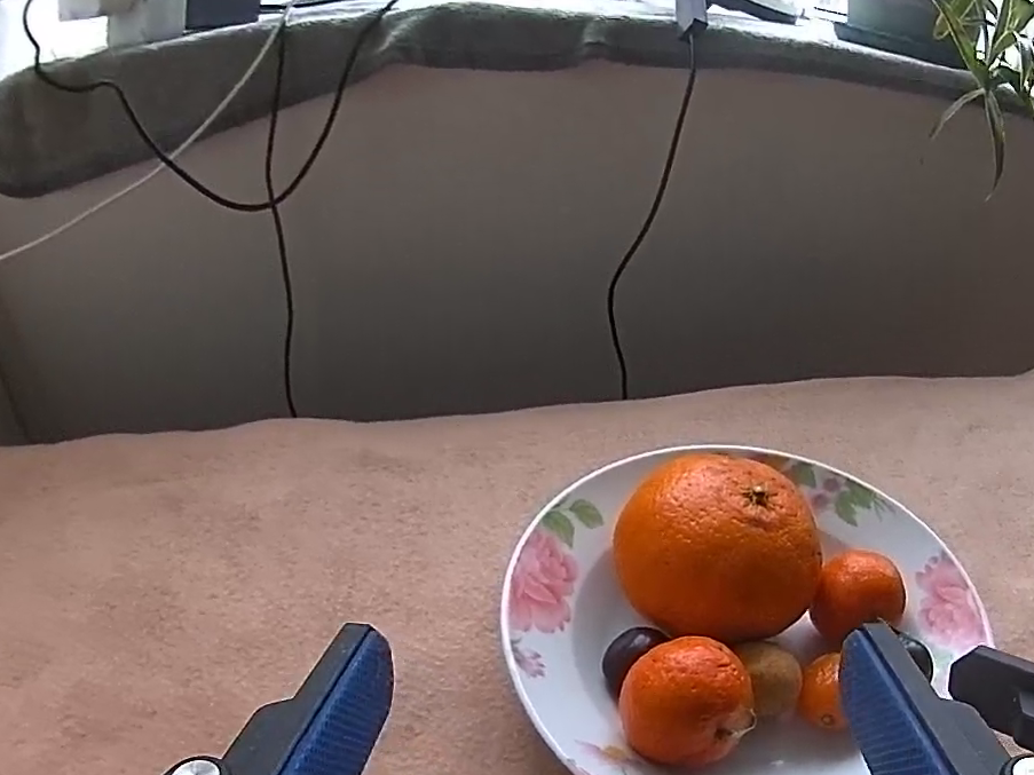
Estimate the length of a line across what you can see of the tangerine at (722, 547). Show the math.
True size ~ 7.2 cm
Edges: (613, 530), (820, 563)
Apparent size = sqrt((820 - 613)**2 + (563 - 530)**2) = 210 px
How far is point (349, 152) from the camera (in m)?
0.38
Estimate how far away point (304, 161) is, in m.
0.38
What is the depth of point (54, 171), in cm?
32.2
